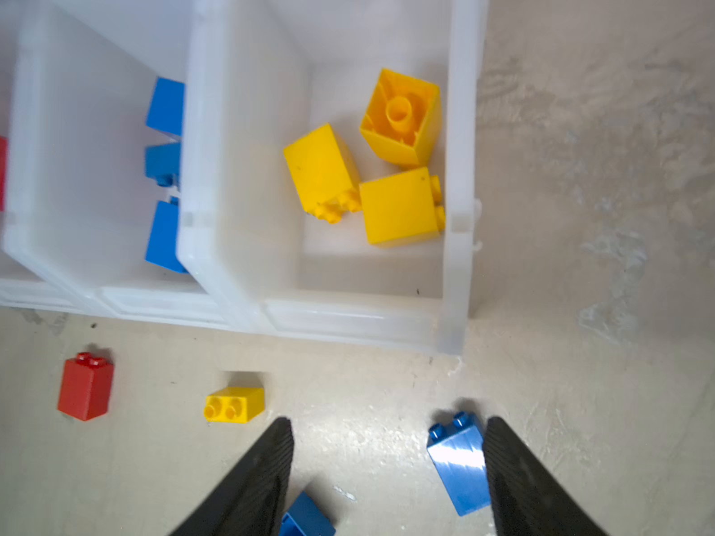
- If pixel rows were numbered from the bottom of the photo upward, which of the yellow brick at (404, 218) or the small blue brick at (454, 444) would sit on a lower-numbered row?
- The small blue brick.
- With pixel x growing to the right, is the x of the yellow lego at (323, 169) minus the x of the small blue brick at (454, 444) positive or negative?
- Negative.
- Scanning the image like a line of English text, which would you come to first, the small blue brick at (454, 444) or the yellow lego at (323, 169)?
- The yellow lego.
- In a y-up frame laid over the photo, is the y component of the offset vector from the yellow brick at (404, 218) toward the small blue brick at (454, 444) positive or negative?
- Negative.
